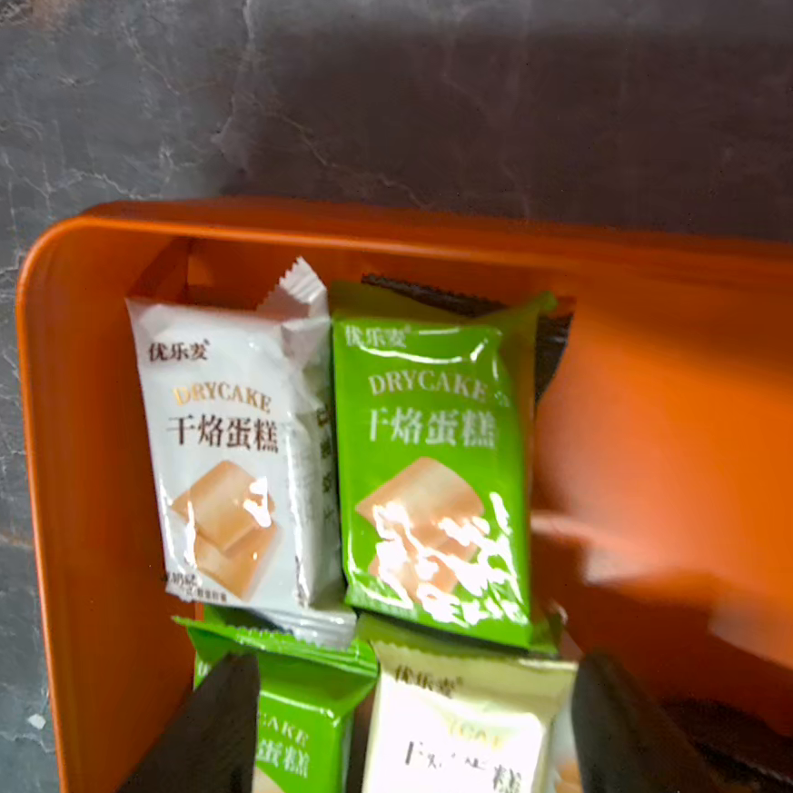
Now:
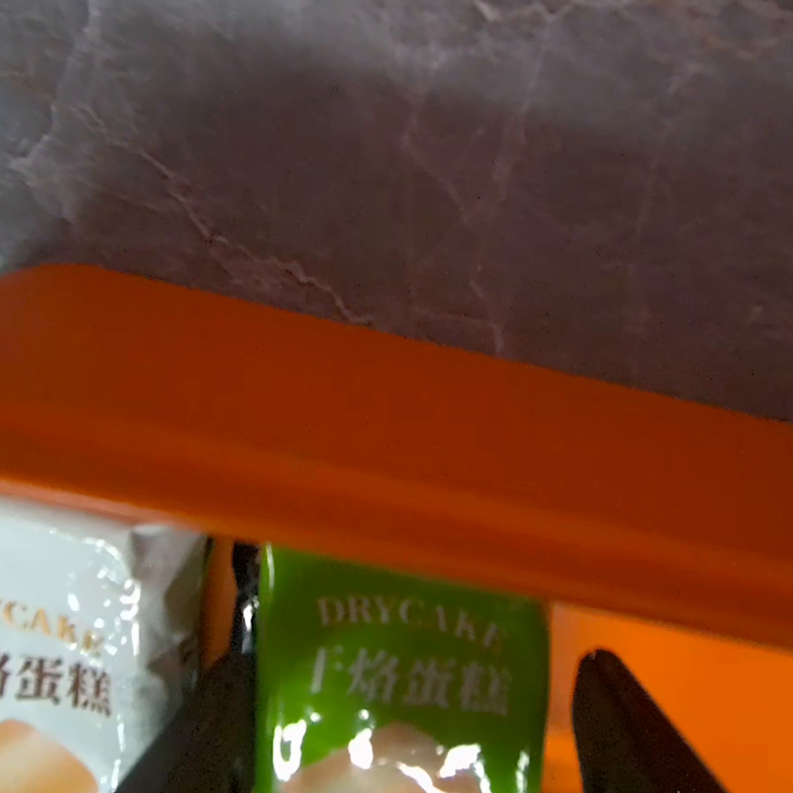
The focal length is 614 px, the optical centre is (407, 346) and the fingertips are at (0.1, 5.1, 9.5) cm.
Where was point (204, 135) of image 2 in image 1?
[319, 98]
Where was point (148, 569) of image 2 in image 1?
[292, 351]
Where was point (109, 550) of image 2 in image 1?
[270, 340]
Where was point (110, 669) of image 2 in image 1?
[276, 420]
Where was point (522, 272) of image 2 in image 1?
[537, 152]
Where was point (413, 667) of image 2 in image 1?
[431, 418]
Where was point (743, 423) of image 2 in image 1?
[721, 240]
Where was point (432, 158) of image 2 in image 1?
[464, 83]
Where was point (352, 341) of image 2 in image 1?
[417, 213]
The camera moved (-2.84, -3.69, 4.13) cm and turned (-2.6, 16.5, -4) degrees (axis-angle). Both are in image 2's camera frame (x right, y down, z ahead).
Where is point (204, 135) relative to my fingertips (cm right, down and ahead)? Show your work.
Match in image 1: (319, 98)
Lens distortion: small, but non-square pixels can throw off triangulation
Depth ≈ 10.3 cm
Right of the camera ≈ -3.4 cm
Down from the camera ≈ -3.3 cm
From the fingertips = (right, down, depth) - fingertips = (-3.4, -3.3, 10.3) - (0.1, 5.1, 9.5) = (-3.5, -8.4, 0.8) cm
Between the fingers? no
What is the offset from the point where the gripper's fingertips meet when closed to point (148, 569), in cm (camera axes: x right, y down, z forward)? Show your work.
Match in image 1: (292, 351)
Lens distortion: small
Without the rotation = (292, 351) rotated by (2.6, -16.5, 4) degrees = (94, 306)
Disparity in y = 306 - 569 = -263 px
Pixels from centre = 306 - 346 = -40 px
Depth = (focal length * move down - pixels from centre * move ahead) / disparity = (614 * (-3.69) - (-40) * 4.13) / (-263) = (-2265.66 - (-165.2)) / (-263) = -2100.46 / (-263) = 8.0 cm
Right of the camera ≈ -3.4 cm
Down from the camera ≈ 2.7 cm
From the fingertips = (right, down, depth) - fingertips = (-3.4, 2.7, 8.0) - (0.1, 5.1, 9.5) = (-3.5, -2.4, -1.5) cm
Between the fingers? no
